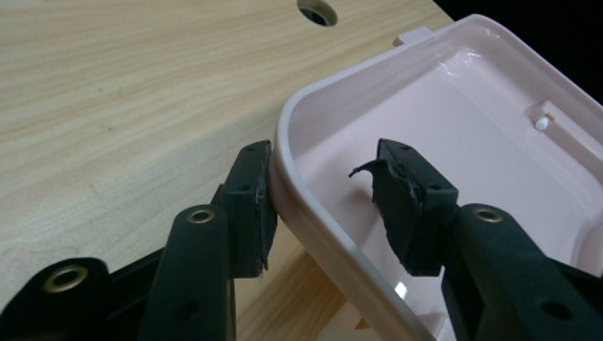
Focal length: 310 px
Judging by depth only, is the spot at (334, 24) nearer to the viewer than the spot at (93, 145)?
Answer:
no
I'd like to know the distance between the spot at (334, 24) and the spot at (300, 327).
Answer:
11.6 inches
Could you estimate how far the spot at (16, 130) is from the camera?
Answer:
6.4 inches
